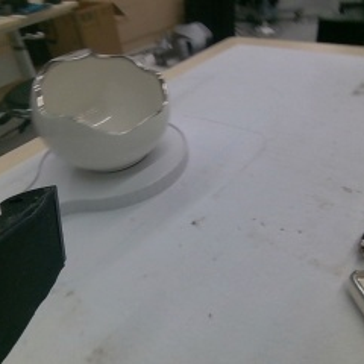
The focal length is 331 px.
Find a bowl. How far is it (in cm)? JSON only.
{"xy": [99, 109], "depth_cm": 38.2}
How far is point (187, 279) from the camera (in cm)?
24.5
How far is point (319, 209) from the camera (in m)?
0.29
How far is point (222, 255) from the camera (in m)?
0.26
